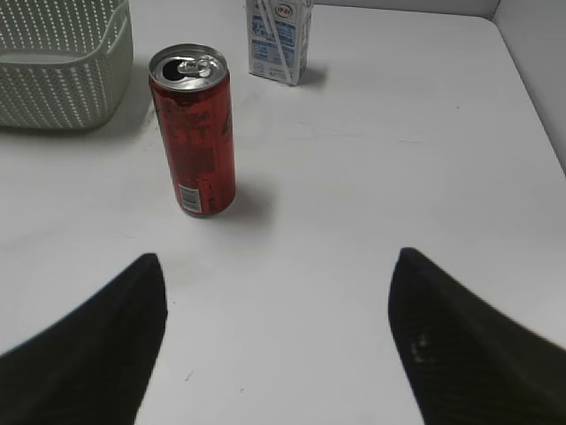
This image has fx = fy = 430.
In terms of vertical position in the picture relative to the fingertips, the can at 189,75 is further up.
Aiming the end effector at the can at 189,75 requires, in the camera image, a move up.
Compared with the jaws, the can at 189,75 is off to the left.
